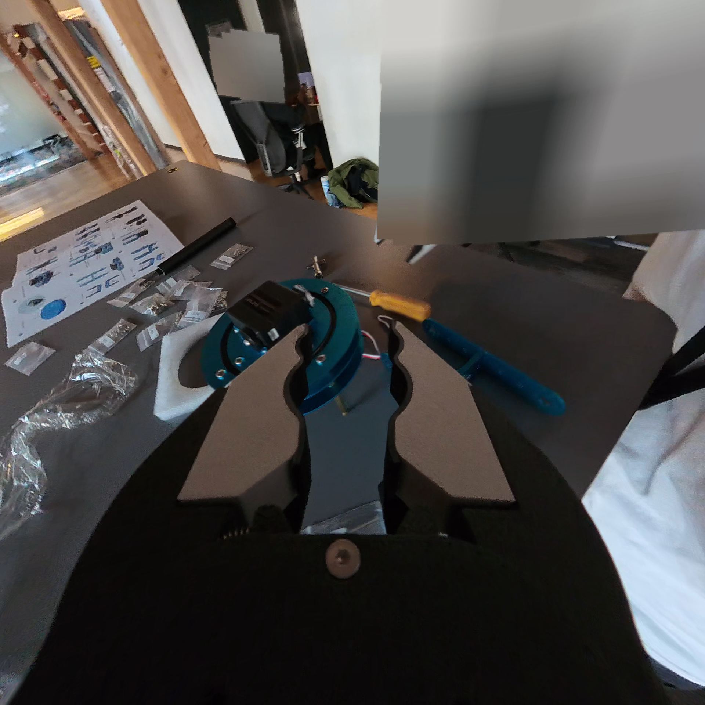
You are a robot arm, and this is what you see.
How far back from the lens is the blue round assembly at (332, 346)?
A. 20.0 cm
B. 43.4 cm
A
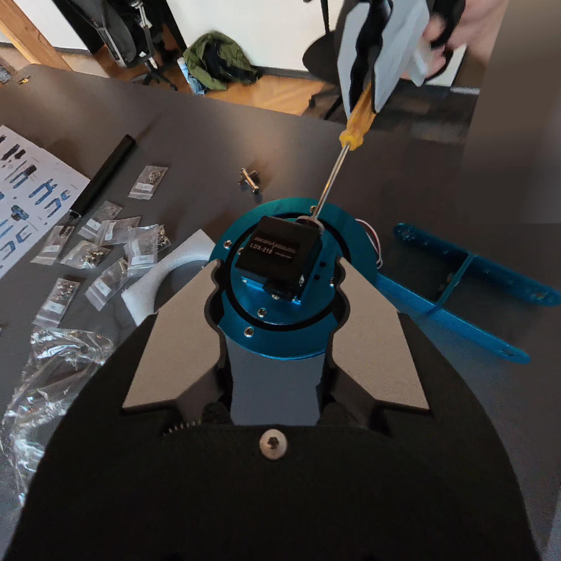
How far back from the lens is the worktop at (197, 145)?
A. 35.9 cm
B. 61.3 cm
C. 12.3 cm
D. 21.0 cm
A
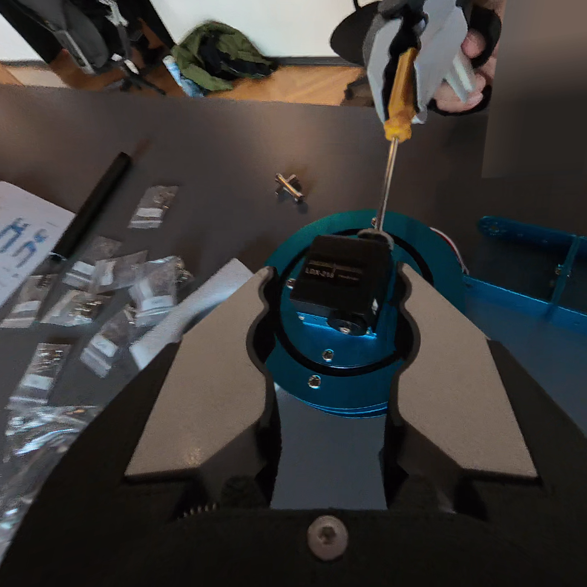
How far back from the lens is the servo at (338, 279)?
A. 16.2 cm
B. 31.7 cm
A
